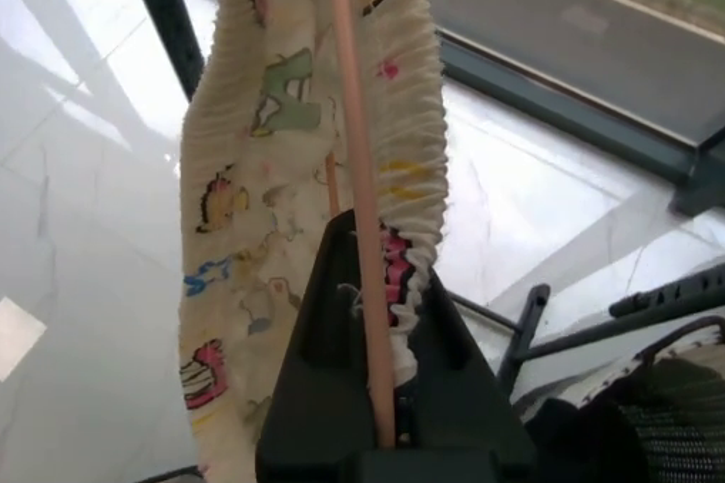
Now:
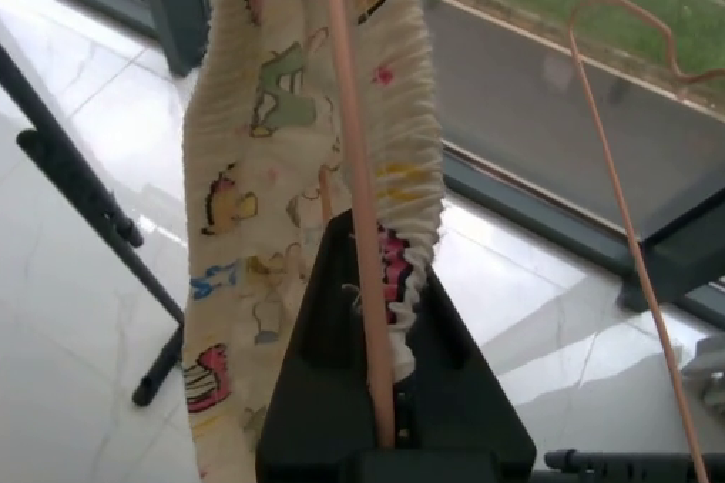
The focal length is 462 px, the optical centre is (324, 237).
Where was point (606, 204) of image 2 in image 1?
[662, 110]
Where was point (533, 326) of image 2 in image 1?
[584, 231]
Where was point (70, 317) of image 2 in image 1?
[140, 223]
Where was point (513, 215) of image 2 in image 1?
[565, 126]
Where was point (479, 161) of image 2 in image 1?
[531, 72]
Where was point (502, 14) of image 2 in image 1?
out of view
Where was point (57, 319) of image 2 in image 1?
[128, 225]
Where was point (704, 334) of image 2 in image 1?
out of view
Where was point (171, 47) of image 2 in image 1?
out of view
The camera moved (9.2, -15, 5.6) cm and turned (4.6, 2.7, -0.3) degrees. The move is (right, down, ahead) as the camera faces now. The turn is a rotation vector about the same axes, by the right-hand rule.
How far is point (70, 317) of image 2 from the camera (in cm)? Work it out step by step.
Match in image 1: (140, 223)
Lens distortion: small
Without the rotation = (140, 223) rotated by (-4.6, -2.7, 0.3) degrees = (114, 259)
Parallax in y = 259 - 317 = -58 px
Pixels from centre = 259 - 237 = 22 px
Depth = (focal length * move down - pixels from centre * move ahead) / parallax = (462 * (-15) - 22 * 5.6) / (-58) = (-6930 - 123.2) / (-58) = -7053.2 / (-58) = 121.6 cm
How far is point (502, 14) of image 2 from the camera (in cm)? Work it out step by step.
Match in image 1: out of view, so can't triangulate
Depth by eye: about 96.2 cm
